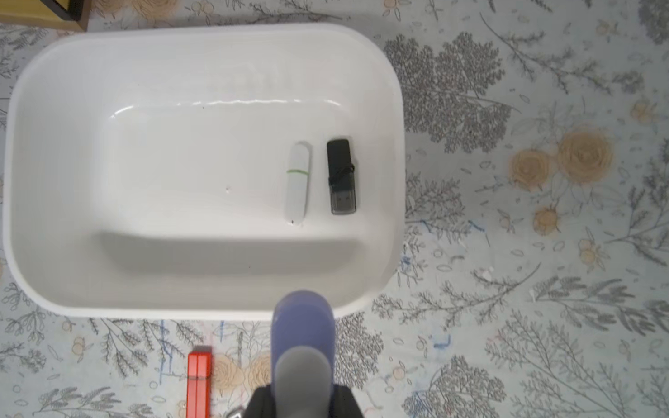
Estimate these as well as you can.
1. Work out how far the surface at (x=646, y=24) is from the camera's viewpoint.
I'd say 27.2cm.
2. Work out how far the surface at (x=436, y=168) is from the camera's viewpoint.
I'd say 25.2cm.
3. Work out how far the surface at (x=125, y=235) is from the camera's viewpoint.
I'd say 23.1cm.
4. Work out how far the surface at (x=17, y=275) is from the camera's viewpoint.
I'd say 16.3cm.
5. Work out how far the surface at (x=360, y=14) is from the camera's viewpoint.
I'd say 26.2cm.
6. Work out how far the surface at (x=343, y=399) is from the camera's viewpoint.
I'd say 8.3cm.
